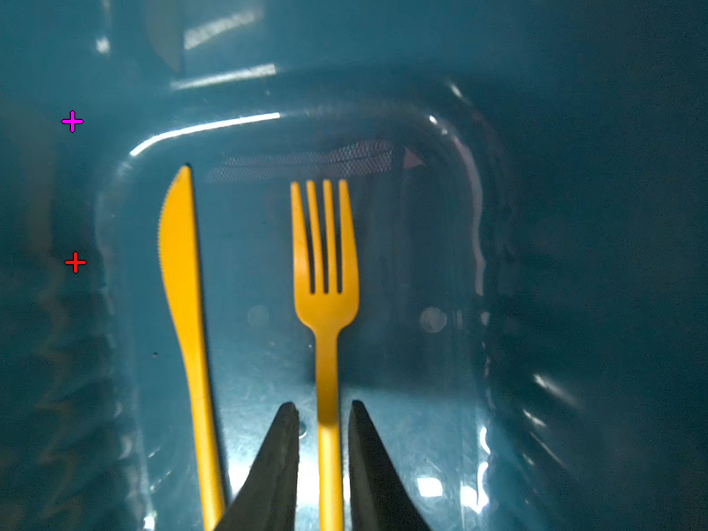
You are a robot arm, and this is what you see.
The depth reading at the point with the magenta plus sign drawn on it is 7.6 centimetres.
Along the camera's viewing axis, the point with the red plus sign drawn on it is 9.2 centimetres out.
